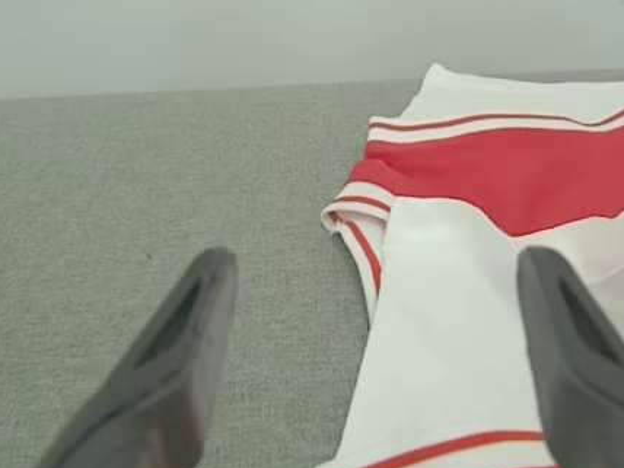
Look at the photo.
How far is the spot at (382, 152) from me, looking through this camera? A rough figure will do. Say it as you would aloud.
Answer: Thirty-two centimetres
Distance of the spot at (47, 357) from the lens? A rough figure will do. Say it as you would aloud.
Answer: Twenty-five centimetres
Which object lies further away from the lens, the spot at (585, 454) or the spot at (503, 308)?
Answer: The spot at (503, 308)
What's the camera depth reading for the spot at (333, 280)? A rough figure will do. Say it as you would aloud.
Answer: Twenty-seven centimetres
